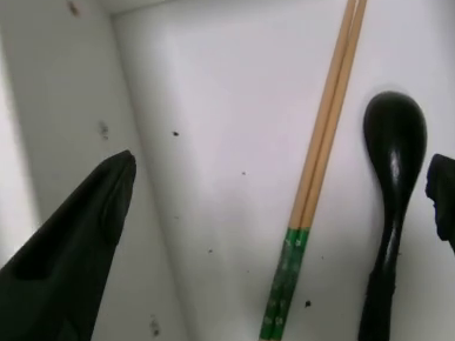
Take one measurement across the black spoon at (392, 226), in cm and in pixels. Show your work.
Actual size ≈ 12.6 cm
Edge pixels: (391, 309), (395, 93)
Size in pixels = √((395 − 391)² + (309 − 93)²) = 216 px
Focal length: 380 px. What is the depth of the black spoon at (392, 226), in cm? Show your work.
Distance from the camera = focal length × actual size / size in pixels = 380 × 12.6 / 216 = 22.2 cm
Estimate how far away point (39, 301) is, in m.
0.069
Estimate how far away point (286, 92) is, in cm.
23.5
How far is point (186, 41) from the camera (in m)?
0.243
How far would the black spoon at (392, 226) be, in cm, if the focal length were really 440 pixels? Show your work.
Distance from the camera = focal length × actual size / size in pixels = 440 × 12.6 / 216 = 25.7 cm
